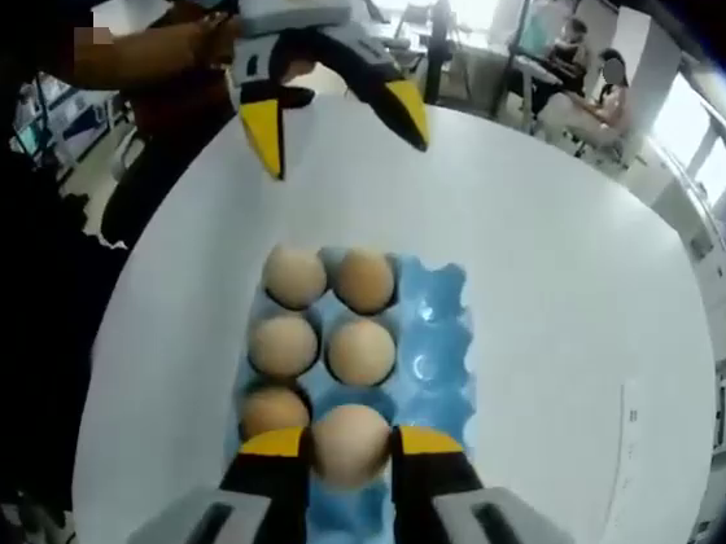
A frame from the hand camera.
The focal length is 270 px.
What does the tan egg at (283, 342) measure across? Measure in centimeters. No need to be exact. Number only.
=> 4
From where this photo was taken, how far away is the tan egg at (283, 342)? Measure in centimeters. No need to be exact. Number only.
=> 14
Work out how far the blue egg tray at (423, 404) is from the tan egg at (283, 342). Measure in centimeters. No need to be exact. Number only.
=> 9
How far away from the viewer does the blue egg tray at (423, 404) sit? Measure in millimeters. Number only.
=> 151
